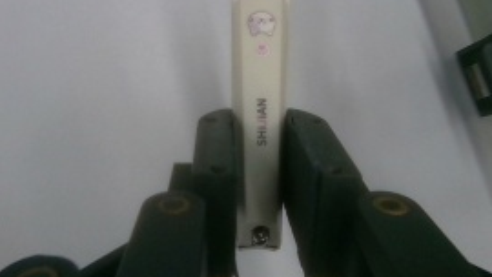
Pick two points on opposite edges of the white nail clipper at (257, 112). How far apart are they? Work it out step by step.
Actual size ≈ 1.1 cm
Edges: (234, 112), (285, 112)
Apparent size = 285 - 234 = 51 px
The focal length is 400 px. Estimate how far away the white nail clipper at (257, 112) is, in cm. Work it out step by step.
Depth = focal length × actual size / apparent size = 400 × 1.1 / 51 = 8.6 cm
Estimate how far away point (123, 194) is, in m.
0.15
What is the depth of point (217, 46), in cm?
15.5
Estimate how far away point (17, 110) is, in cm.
15.2
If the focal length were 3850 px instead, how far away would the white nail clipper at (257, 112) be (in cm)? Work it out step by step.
Depth = focal length × actual size / apparent size = 3850 × 1.1 / 51 = 83.0 cm
